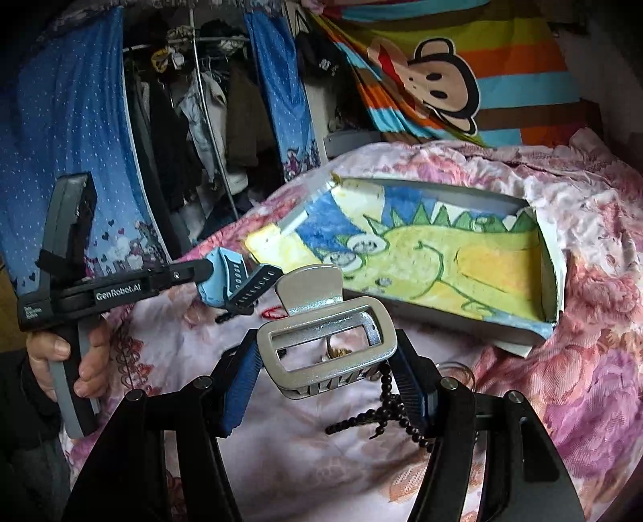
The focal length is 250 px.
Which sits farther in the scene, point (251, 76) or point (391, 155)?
point (251, 76)

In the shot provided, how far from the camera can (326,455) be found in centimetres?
13.0

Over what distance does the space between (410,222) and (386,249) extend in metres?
0.07

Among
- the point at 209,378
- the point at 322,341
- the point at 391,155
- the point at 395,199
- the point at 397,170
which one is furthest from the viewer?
the point at 391,155

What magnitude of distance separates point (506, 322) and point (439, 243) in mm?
161

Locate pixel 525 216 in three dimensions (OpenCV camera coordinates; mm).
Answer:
(280, -75, 249)

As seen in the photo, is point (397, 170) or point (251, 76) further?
point (251, 76)

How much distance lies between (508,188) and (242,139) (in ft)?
3.29

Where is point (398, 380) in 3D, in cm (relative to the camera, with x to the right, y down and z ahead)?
(3.2, 4.6, 9.3)

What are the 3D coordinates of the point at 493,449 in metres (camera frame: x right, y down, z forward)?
(0.055, 0.058, 0.049)

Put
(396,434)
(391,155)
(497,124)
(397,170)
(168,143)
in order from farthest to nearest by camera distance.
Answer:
1. (497,124)
2. (168,143)
3. (391,155)
4. (397,170)
5. (396,434)

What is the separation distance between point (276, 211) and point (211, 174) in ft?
2.46

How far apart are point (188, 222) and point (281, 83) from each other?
877 mm

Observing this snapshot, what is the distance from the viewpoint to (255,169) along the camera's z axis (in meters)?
1.17

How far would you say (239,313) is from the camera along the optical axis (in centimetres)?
23.8

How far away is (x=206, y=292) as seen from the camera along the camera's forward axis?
0.699 feet

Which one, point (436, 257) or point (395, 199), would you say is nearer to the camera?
point (436, 257)

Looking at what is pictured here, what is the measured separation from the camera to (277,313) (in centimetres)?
26.3

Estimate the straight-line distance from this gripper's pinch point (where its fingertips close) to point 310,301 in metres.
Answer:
0.03

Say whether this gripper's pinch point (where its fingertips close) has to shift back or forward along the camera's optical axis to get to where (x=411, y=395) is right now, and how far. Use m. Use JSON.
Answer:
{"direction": "back", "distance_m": 0.052}

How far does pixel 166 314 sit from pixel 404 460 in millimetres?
309

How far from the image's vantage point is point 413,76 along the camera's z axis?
1.08 meters

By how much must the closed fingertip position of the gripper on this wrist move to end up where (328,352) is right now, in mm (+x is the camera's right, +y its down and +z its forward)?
(4, 35, 80)

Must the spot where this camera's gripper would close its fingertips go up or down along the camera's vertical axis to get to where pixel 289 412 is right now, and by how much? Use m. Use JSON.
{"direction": "down", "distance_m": 0.064}

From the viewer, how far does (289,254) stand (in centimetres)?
32.1

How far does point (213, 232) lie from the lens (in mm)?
1128

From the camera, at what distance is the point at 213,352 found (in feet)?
0.74
